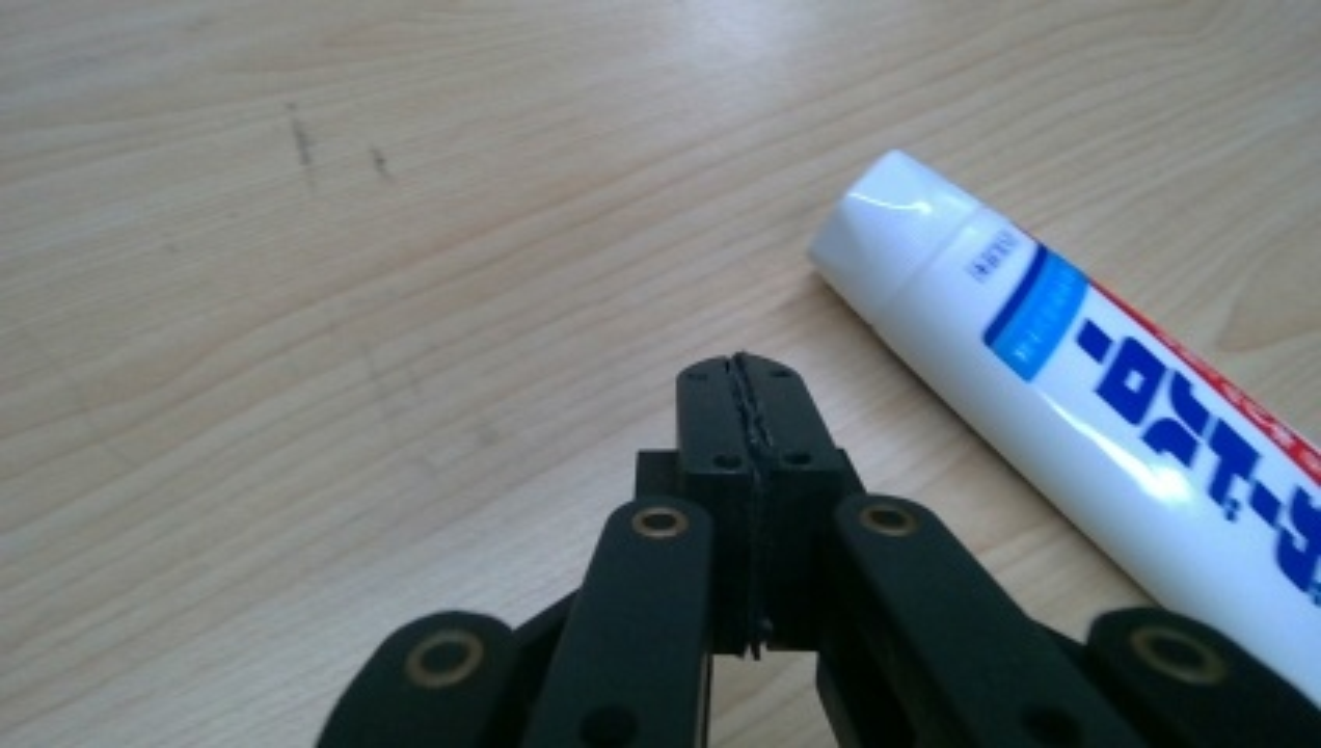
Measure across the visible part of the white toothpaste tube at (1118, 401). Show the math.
Physical size ≈ 4.4 cm
Edges: (1047, 494), (1169, 336)
Size in pixels = √((1169 − 1047)² + (494 − 336)²) = 200 px
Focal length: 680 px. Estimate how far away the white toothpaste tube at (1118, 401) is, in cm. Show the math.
Distance = focal length × physical size / size in pixels = 680 × 4.4 / 200 = 15.0 cm
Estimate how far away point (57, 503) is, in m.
0.159
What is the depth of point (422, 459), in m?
0.165
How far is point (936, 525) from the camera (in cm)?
7.1
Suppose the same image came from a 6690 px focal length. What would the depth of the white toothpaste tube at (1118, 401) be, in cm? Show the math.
Distance = focal length × physical size / size in pixels = 6690 × 4.4 / 200 = 147.2 cm
